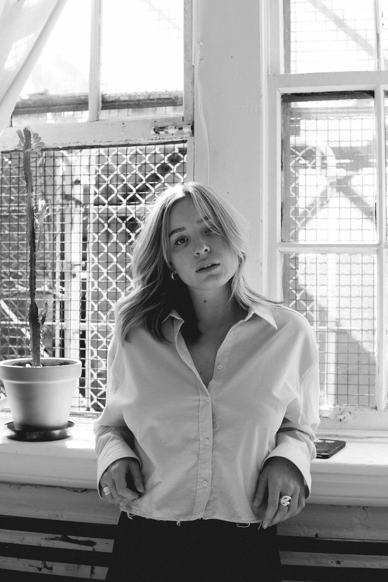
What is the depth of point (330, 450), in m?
1.449
